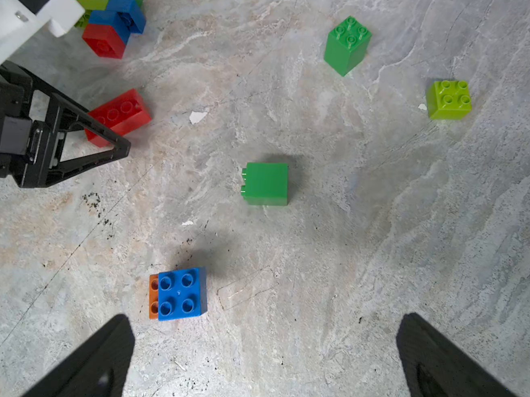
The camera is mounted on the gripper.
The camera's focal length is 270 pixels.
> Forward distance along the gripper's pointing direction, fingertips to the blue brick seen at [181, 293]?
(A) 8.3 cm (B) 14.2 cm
(A) 8.3 cm
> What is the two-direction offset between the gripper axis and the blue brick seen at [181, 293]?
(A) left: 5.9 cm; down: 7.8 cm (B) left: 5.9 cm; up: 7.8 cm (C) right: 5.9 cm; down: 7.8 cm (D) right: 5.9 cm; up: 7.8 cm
(A) left: 5.9 cm; down: 7.8 cm
